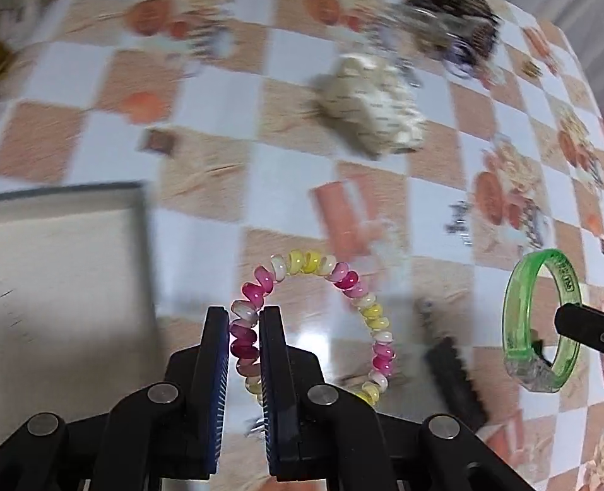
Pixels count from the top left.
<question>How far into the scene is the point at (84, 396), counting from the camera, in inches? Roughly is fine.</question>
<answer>Looks like 8 inches.</answer>
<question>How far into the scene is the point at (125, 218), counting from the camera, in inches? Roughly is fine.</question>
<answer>Looks like 9 inches.</answer>
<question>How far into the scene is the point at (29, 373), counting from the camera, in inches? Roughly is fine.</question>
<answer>Looks like 7 inches.</answer>
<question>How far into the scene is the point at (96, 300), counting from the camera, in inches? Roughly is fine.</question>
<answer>Looks like 8 inches.</answer>
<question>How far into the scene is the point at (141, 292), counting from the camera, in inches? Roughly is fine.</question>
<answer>Looks like 9 inches.</answer>
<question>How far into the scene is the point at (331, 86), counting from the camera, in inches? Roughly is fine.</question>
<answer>Looks like 11 inches.</answer>
